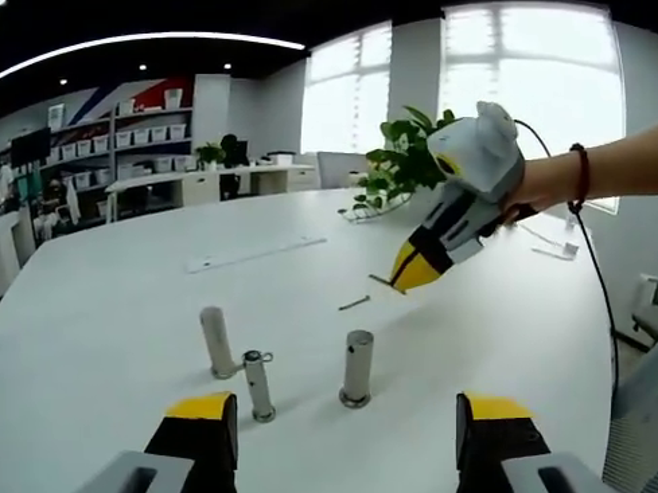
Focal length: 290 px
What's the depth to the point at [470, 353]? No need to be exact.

approximately 27 centimeters

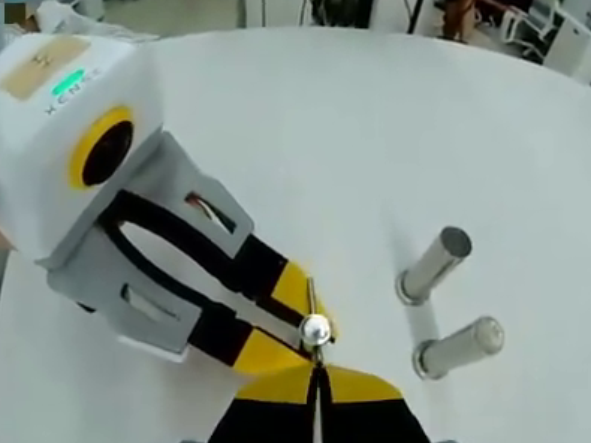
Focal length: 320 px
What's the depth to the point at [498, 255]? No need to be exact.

approximately 22 centimeters

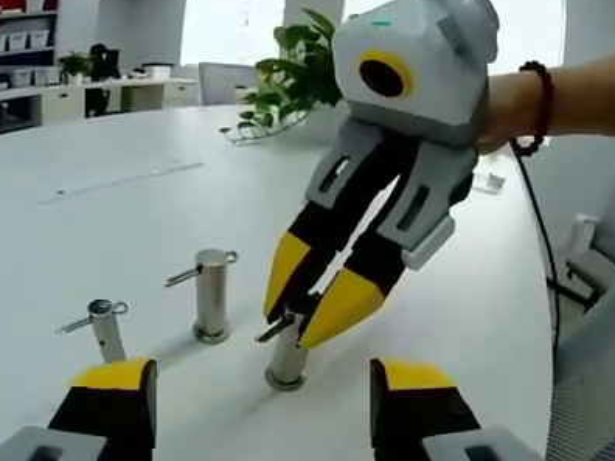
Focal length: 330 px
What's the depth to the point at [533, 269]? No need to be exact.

approximately 41 centimeters

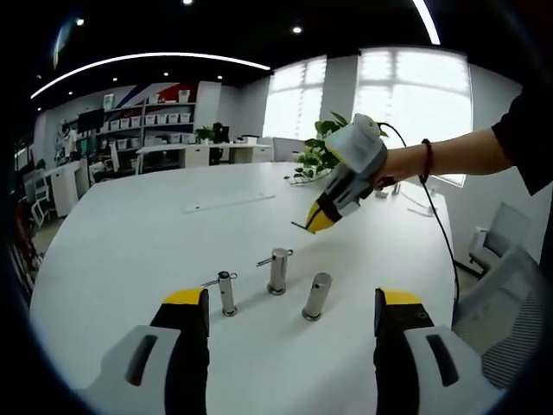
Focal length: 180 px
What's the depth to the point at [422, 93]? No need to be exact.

approximately 157 centimeters

